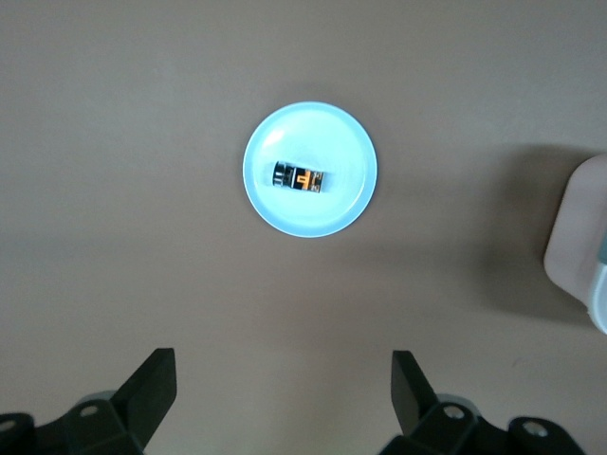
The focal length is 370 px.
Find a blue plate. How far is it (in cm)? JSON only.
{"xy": [315, 136], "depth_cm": 51.2}
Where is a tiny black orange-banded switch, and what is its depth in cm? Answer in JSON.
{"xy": [289, 175], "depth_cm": 49.7}
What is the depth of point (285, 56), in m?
0.496
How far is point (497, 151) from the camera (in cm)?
51.6
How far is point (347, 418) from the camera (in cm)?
61.6
